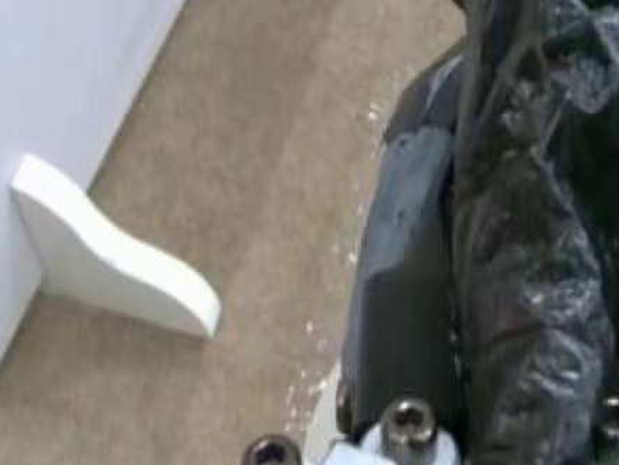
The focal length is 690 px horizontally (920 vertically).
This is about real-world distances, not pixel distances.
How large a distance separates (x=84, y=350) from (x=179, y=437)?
0.097 metres

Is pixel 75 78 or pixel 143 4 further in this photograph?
pixel 143 4

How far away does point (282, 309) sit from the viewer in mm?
590

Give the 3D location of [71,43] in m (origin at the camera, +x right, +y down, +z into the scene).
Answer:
(-0.177, -0.107, 0.557)

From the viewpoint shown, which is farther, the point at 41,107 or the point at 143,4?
the point at 143,4

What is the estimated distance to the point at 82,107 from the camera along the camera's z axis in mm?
591

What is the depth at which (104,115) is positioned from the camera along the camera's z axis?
62.5 cm

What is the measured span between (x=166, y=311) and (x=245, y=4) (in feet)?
0.962

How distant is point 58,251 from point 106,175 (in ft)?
0.354

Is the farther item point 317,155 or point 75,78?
point 317,155

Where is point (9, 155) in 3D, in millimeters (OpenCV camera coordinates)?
(-204, -39, 512)

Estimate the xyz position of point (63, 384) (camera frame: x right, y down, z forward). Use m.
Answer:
(-0.187, 0.089, 0.562)

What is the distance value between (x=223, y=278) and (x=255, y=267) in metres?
0.028

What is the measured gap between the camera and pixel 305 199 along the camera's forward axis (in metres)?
0.640

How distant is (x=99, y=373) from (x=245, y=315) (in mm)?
116

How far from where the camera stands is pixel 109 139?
642 mm

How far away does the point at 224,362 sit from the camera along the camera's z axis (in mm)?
569

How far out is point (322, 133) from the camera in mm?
675

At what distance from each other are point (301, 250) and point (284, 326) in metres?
0.059

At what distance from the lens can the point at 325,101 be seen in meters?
0.694

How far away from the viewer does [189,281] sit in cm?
55.8
